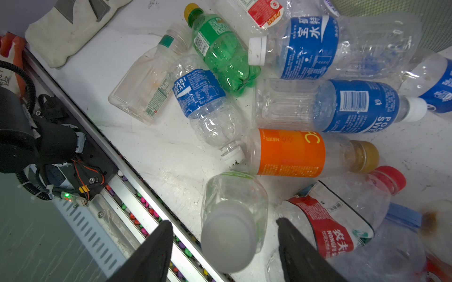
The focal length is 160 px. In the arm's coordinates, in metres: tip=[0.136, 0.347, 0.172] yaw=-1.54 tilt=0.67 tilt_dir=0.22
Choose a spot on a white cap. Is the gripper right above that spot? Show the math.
White cap: pixel (231, 227)
Where the gripper would land: (221, 227)
Error right in the image: about 0.006 m
Error up in the image: about 0.003 m
Image right, in the arm's axes = (cos(yaw), sin(yaw)) = (cos(-1.54), sin(-1.54)) = (0.031, -1.000)
Image up, in the arm's axes = (-sin(yaw), cos(yaw)) = (1.000, 0.031)
Move = error right * image right + error up * image up = 0.006 * (0.031, -1.000) + 0.003 * (1.000, 0.031) = (0.003, -0.006) m
Target = tip + move = (0.136, 0.347) + (0.003, -0.006) = (0.139, 0.341) m
Length of the move = sqrt(0.003^2 + (-0.006)^2) = 0.007 m
Lined up (within 0.02 m)? 0.007 < 0.02, so yes
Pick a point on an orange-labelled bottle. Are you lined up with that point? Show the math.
Orange-labelled bottle: pixel (291, 152)
Where the gripper would land: (221, 227)
Error right in the image: about 0.069 m
Error up in the image: about 0.050 m
Image right, in the arm's axes = (cos(yaw), sin(yaw)) = (cos(-1.54), sin(-1.54)) = (0.031, -1.000)
Image up, in the arm's axes = (-sin(yaw), cos(yaw)) = (1.000, 0.031)
Move = error right * image right + error up * image up = 0.069 * (0.031, -1.000) + 0.050 * (1.000, 0.031) = (0.052, -0.067) m
Target = tip + move = (0.136, 0.347) + (0.052, -0.067) = (0.188, 0.280) m
Length of the move = sqrt(0.052^2 + (-0.067)^2) = 0.085 m
Lined up (within 0.02 m)? 0.085 >= 0.02, so no
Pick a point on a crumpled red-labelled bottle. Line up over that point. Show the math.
Crumpled red-labelled bottle: pixel (337, 220)
Where the gripper would land: (221, 227)
Error right in the image: about 0.119 m
Error up in the image: about -0.023 m, ignoring height (the point only appears above the landing spot because of the viewpoint)
Image right, in the arm's axes = (cos(yaw), sin(yaw)) = (cos(-1.54), sin(-1.54)) = (0.031, -1.000)
Image up, in the arm's axes = (-sin(yaw), cos(yaw)) = (1.000, 0.031)
Move = error right * image right + error up * image up = 0.119 * (0.031, -1.000) + (-0.023) * (1.000, 0.031) = (-0.019, -0.120) m
Target = tip + move = (0.136, 0.347) + (-0.019, -0.120) = (0.117, 0.227) m
Length of the move = sqrt((-0.019)^2 + (-0.120)^2) = 0.121 m
Already lined up (within 0.02 m)? 0.121 >= 0.02, so no
